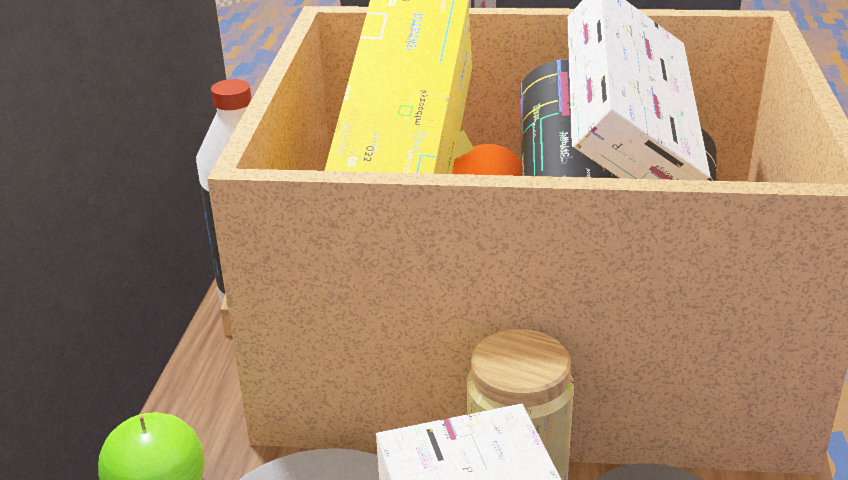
Q1. Can you tell how far the box at pixel 405,89 is from the camera?
a: 35.6 centimetres
b: 70.9 centimetres
A1. b

Q2. What is the distance between the camera and point 366,9?
a: 182.7 centimetres
b: 87.2 centimetres
c: 126.2 centimetres
d: 60.2 centimetres
A2. b

Q3. Need depth of point 810,273 from the camera.
a: 62.4 centimetres
b: 97.2 centimetres
c: 40.1 centimetres
A3. a

